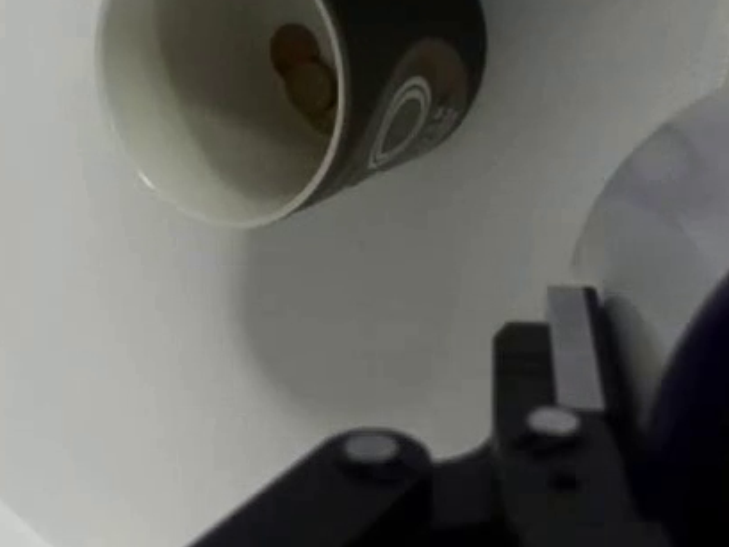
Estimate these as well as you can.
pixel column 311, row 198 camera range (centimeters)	34
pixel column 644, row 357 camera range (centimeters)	15
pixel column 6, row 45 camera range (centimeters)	51
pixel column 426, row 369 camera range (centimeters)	44
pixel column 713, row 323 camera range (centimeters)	13
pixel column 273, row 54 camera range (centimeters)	43
